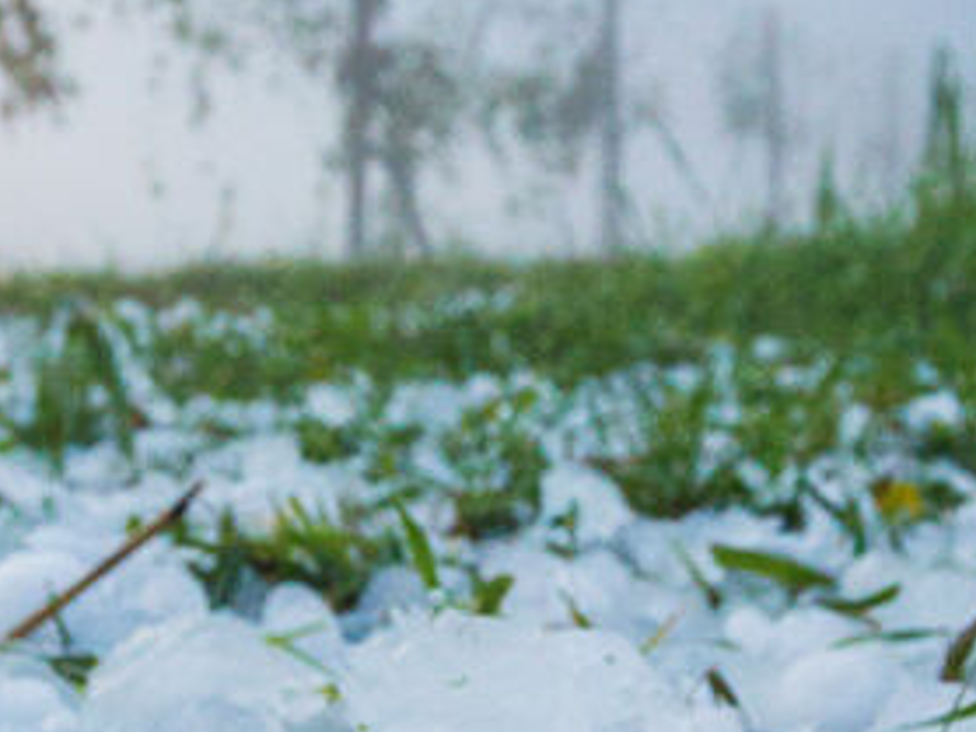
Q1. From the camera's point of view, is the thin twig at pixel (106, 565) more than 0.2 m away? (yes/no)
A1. Yes.

